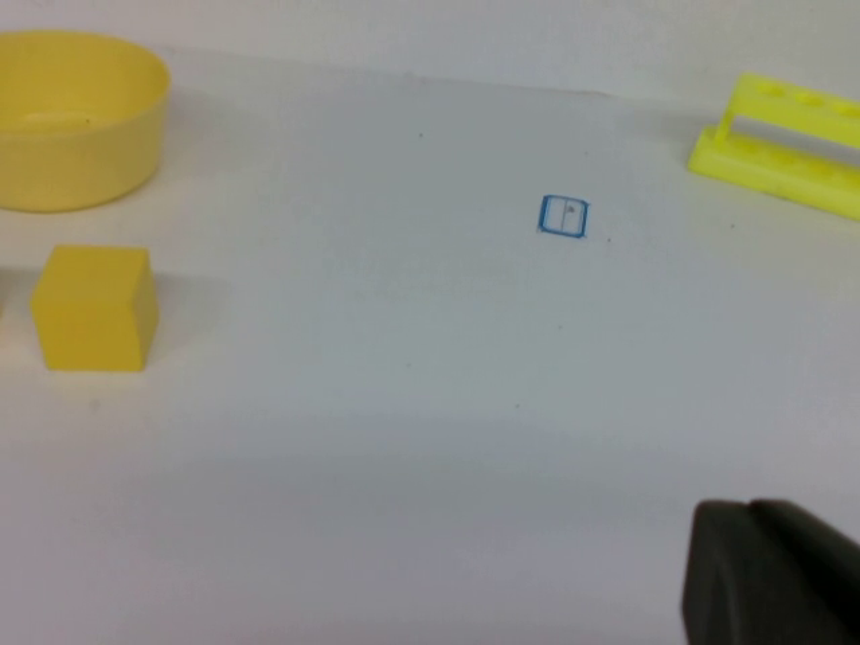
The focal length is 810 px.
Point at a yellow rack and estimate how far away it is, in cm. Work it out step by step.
Position in the image: (766, 167)
Opposite edges: (773, 193), (804, 89)
Size in pixels = sqrt((804 - 773)^2 + (193 - 89)^2) = 109 px
Physical size ≈ 6.1 cm
Distance from the camera = focal length * physical size / size in pixels = 810 * 6.1 / 109 = 45.3 cm
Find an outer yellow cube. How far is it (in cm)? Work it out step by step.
Position in the image: (94, 303)
Opposite edges: (32, 308), (157, 308)
Size in pixels = 157 - 32 = 125 px
Physical size ≈ 5.1 cm
Distance from the camera = focal length * physical size / size in pixels = 810 * 5.1 / 125 = 33.0 cm
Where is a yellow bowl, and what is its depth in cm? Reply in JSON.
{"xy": [82, 94], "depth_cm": 46.4}
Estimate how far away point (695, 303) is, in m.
0.40
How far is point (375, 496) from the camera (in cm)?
29.8
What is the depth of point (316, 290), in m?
0.38
